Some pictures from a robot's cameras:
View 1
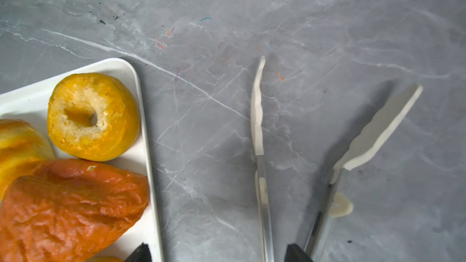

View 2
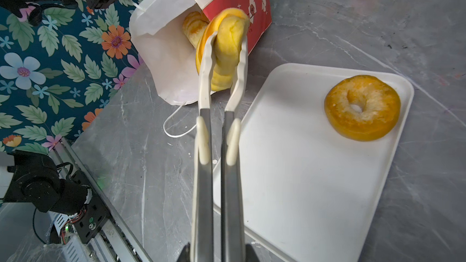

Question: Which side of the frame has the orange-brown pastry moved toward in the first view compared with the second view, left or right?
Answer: left

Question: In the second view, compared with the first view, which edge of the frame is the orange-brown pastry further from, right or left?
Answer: left

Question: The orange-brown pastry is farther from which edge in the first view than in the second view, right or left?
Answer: right

